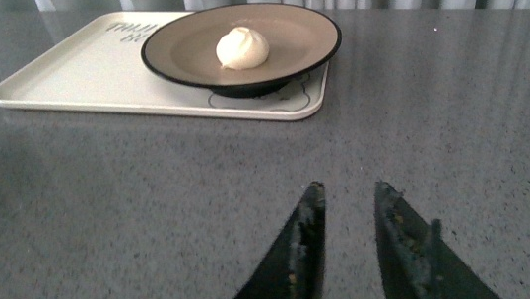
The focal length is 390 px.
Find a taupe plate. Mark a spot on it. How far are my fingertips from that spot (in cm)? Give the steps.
Where the fingertips would meet: at (340, 193), depth: about 10.0 cm
Taupe plate: at (303, 37), depth: about 49.0 cm
Forward = object depth - fingertip depth = 49.0 - 10.0 = 39.0 cm
Right of the fingertips: about -1.5 cm
Down from the fingertips: about -10.6 cm
Straight-line distance = sqrt(forward^2 + right^2 + down^2) = sqrt(39.0^2 + (-1.5)^2 + (-10.6)^2) = 40.4 cm
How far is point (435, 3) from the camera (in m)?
0.683
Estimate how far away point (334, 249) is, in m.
0.072
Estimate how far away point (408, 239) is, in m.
0.074
